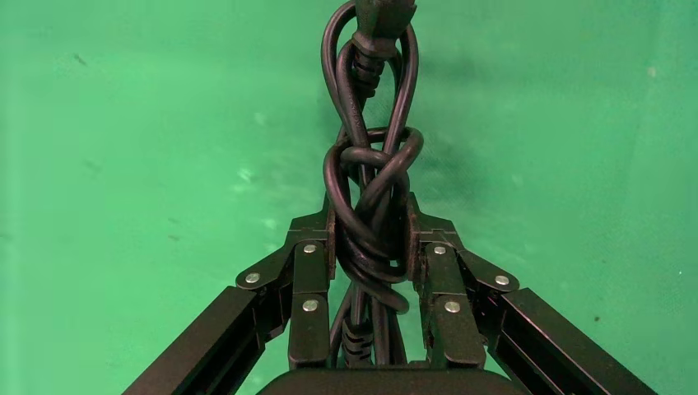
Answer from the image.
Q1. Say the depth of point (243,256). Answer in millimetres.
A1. Roughly 204 millimetres.

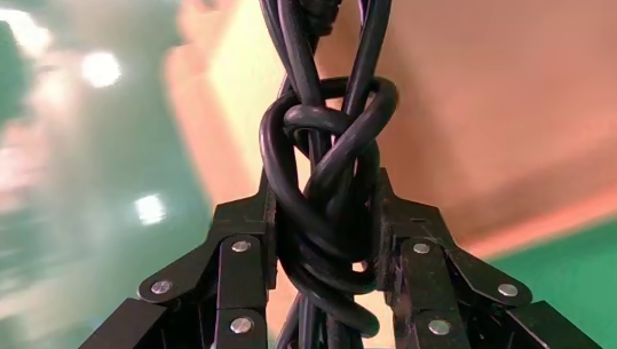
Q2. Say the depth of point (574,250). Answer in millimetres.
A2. Roughly 280 millimetres.

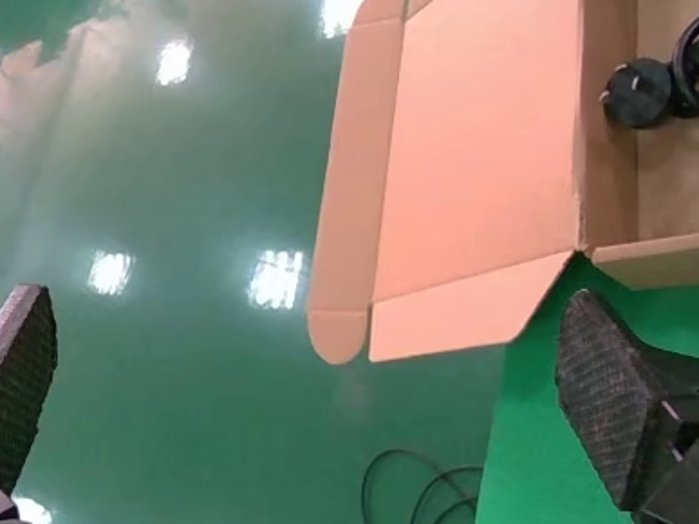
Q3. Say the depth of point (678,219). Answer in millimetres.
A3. Roughly 426 millimetres.

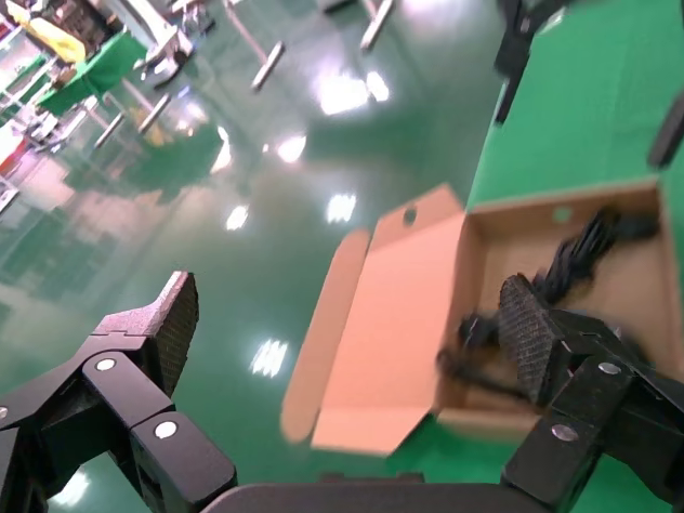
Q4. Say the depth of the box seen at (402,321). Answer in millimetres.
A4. Roughly 561 millimetres.

